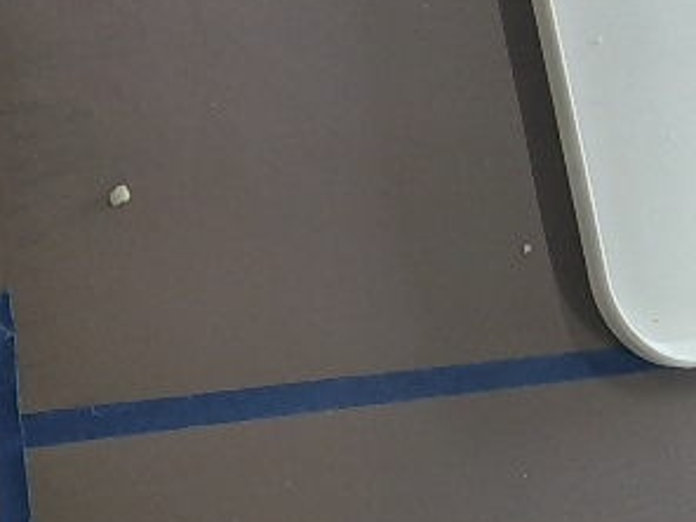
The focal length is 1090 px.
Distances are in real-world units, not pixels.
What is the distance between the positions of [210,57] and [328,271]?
7.9 centimetres

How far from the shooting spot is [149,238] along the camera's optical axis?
0.329 m

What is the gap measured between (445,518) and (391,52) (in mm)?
157

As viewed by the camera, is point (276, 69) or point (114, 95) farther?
point (276, 69)

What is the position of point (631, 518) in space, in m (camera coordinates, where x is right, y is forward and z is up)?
(0.096, 0.391, -0.088)

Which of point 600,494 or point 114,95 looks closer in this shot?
point 114,95

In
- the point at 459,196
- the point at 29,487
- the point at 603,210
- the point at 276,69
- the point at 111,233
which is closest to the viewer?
the point at 29,487

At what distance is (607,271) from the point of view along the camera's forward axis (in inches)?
15.95

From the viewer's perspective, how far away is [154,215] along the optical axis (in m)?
0.330

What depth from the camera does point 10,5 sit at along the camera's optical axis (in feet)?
1.056

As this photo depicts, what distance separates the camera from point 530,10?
1.362 ft

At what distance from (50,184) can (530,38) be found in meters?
0.190

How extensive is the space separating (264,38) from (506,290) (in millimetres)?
119

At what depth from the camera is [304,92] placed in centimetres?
36.3

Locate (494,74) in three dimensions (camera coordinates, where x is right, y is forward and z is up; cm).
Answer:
(5.2, 40.2, 6.7)

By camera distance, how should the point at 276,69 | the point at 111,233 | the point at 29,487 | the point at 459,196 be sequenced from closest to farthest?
1. the point at 29,487
2. the point at 111,233
3. the point at 276,69
4. the point at 459,196

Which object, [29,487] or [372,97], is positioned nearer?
[29,487]

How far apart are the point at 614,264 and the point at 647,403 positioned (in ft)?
0.165

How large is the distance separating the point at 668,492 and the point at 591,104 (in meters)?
0.142

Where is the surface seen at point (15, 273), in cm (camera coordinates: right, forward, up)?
(-9.6, 30.7, -0.4)

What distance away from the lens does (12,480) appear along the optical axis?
296mm

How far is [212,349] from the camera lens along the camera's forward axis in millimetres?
331

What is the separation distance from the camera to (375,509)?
34.6 cm
